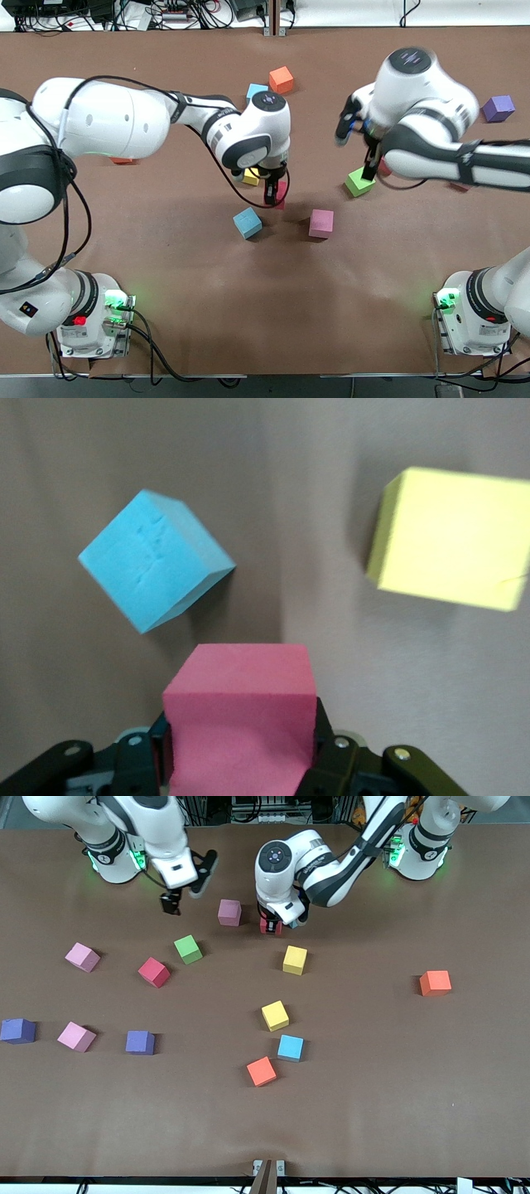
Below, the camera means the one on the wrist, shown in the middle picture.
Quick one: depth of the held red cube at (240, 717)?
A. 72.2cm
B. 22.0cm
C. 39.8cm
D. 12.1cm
D
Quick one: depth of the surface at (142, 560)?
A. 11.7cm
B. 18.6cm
B
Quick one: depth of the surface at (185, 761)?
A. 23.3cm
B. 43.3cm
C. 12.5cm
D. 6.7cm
C
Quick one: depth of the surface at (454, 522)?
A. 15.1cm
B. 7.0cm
A
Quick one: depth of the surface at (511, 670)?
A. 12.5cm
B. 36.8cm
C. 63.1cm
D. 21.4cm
D
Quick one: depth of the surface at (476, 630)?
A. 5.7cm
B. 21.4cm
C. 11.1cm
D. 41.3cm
B
